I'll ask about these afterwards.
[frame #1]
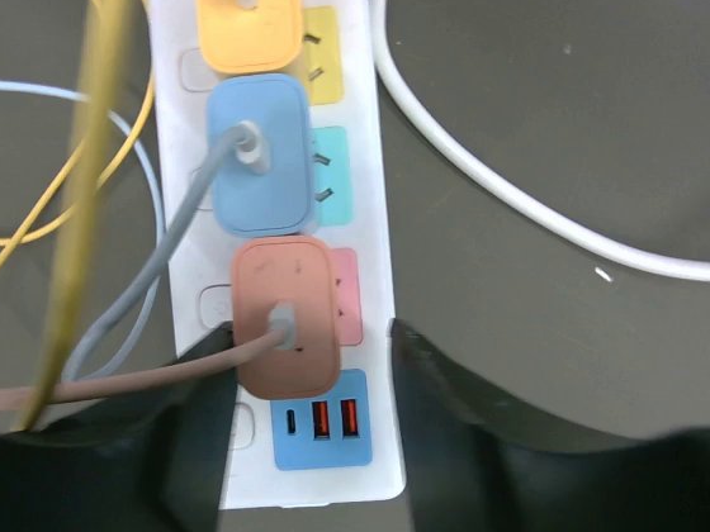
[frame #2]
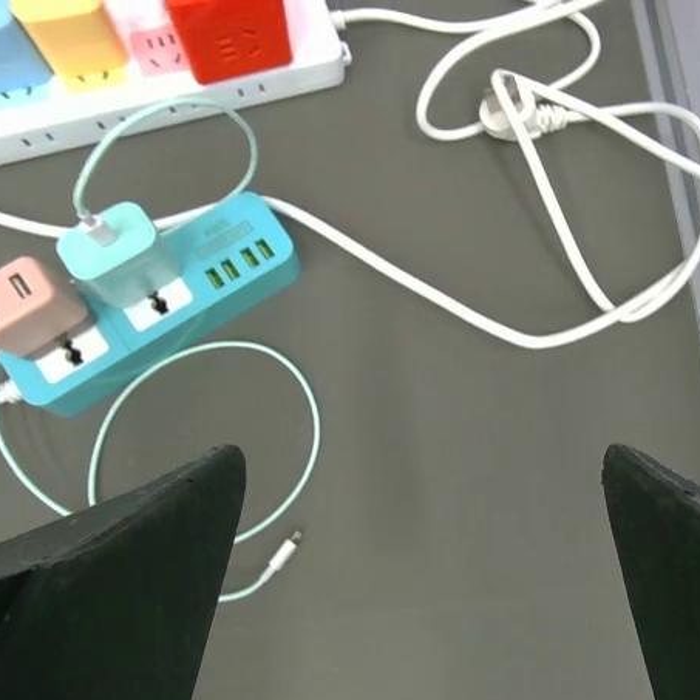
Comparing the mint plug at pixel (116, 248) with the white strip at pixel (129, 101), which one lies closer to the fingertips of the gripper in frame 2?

The mint plug

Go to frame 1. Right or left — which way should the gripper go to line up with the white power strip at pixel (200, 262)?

Left

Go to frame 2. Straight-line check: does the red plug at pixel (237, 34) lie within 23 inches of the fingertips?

Yes

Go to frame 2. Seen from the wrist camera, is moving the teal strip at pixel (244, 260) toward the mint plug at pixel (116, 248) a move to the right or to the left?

Left

